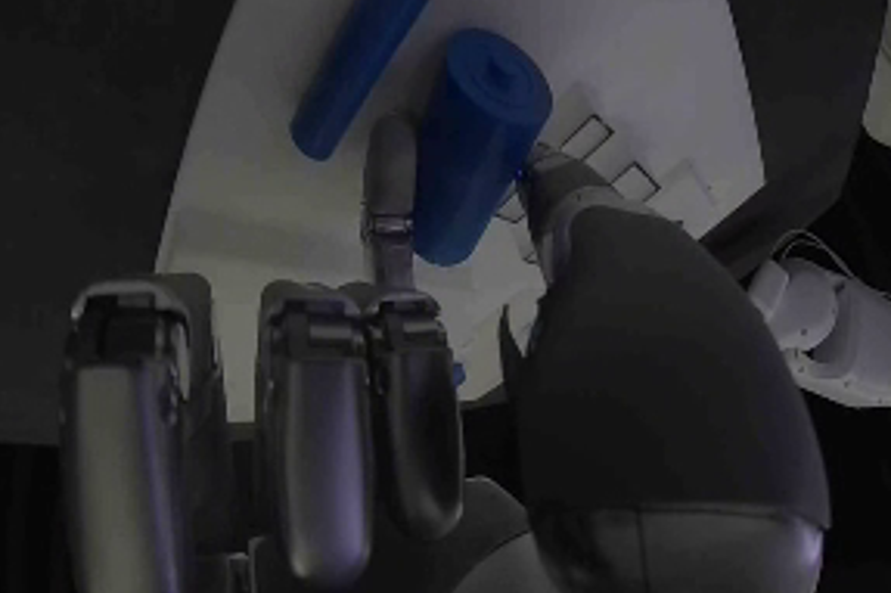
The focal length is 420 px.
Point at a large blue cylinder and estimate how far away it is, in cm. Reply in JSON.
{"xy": [488, 104], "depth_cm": 10.7}
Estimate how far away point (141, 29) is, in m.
0.083
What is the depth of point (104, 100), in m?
0.091
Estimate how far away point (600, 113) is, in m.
0.168
